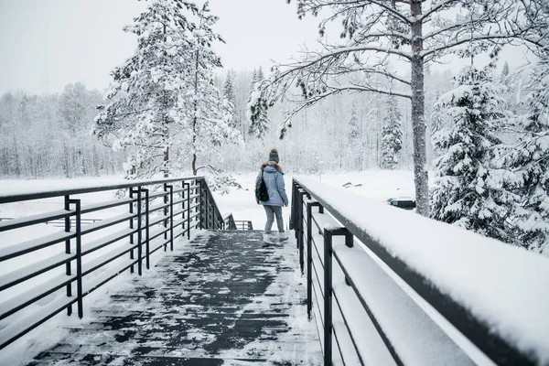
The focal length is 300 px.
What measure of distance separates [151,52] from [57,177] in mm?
44737

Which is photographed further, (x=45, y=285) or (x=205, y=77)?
(x=205, y=77)

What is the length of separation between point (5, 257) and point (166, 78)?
11263mm

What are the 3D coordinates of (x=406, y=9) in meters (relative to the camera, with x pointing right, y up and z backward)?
(3.46, 4.54, -7.77)

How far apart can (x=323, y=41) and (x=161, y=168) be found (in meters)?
9.05

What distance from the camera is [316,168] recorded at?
4838 centimetres

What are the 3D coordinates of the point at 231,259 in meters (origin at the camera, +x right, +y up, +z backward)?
(-0.75, -1.32, -5.14)

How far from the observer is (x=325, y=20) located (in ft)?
27.1

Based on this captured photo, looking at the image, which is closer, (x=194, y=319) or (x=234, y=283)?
(x=194, y=319)

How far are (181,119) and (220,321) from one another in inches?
420

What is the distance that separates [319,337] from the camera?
8.38 feet

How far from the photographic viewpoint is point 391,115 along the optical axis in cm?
4744

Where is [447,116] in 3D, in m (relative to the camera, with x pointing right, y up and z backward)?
(6.78, 2.59, -11.60)

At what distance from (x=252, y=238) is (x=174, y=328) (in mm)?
4055

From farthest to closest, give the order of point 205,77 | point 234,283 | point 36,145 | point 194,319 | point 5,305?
point 36,145
point 205,77
point 234,283
point 194,319
point 5,305

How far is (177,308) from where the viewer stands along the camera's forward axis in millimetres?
3258

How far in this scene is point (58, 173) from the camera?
154 ft

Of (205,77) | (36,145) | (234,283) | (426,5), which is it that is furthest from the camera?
(36,145)

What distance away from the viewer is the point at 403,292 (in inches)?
40.6

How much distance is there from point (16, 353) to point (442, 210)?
42.6ft

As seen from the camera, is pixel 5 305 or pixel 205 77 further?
pixel 205 77

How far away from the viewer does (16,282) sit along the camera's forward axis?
2.34 meters

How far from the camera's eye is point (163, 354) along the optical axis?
8.05 feet
